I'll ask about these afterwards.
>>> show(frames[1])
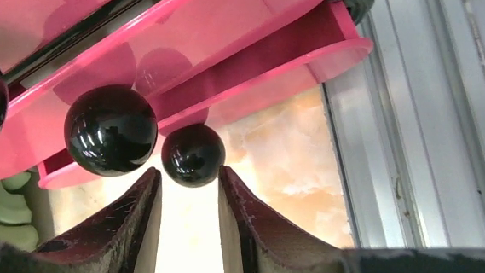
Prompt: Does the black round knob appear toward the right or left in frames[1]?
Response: left

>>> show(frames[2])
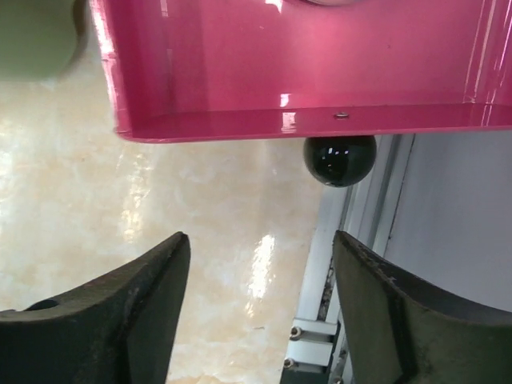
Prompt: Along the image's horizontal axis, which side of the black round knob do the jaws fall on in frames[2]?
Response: left

